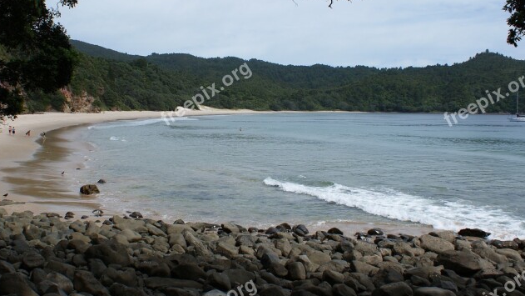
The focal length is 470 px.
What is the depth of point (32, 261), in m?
5.32
